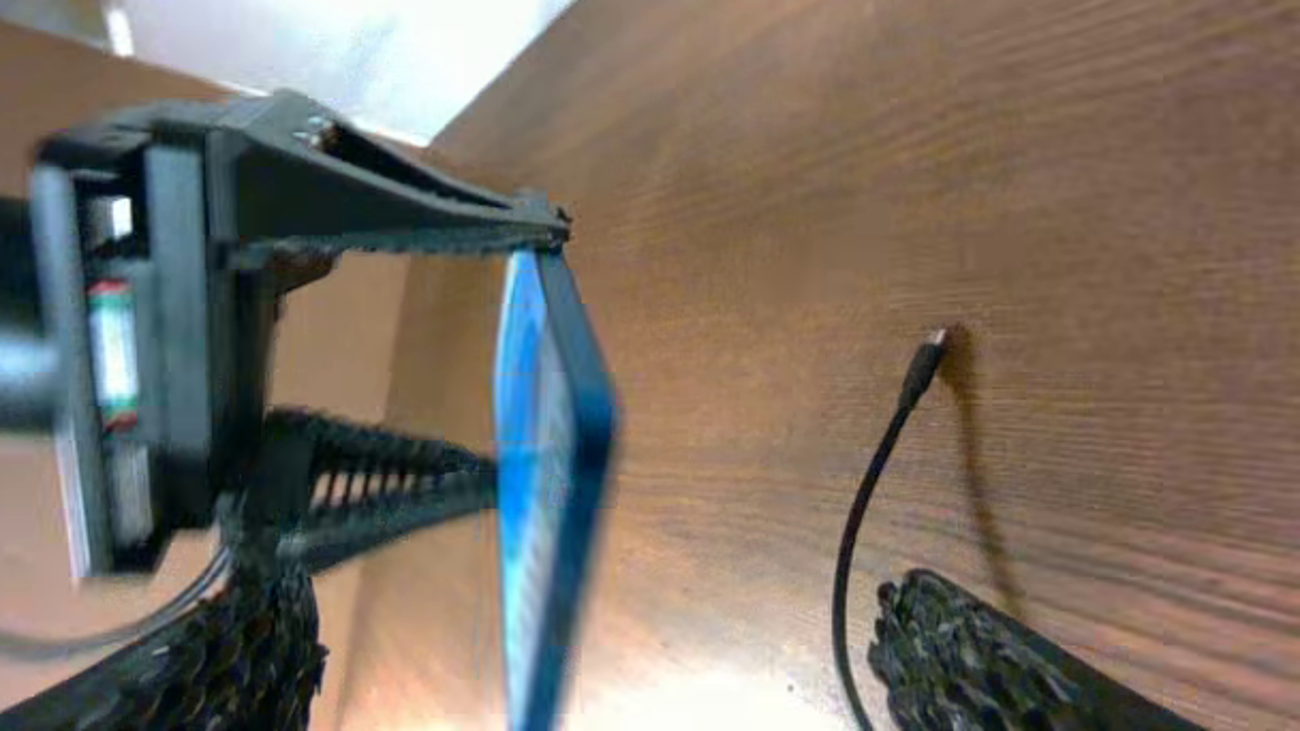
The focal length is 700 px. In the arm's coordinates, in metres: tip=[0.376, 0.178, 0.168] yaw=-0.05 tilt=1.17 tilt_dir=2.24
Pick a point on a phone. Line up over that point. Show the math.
Phone: pixel (552, 475)
Going straight down, the gripper lands at: (1165, 594)
Offset right in the image ≈ -0.014 m
Offset up in the image ≈ 0.018 m
Image right, in the arm's axes = (cos(yaw), sin(yaw)) = (cos(-0.05), sin(-0.05)) = (0.999, -0.050)
Image up, in the arm's axes = (-sin(yaw), cos(yaw)) = (0.050, 0.999)
Move = offset right × image right + offset up × image up = -0.014 × (0.999, -0.050) + 0.018 × (0.050, 0.999) = (-0.013, 0.019) m
Target = tip + move = (0.376, 0.178) + (-0.013, 0.019) = (0.363, 0.197) m
Length of the move = √((-0.013)² + 0.019²) = 0.023 m
Lined up before the move (within 0.02 m)? 0.023 ≥ 0.02, so no
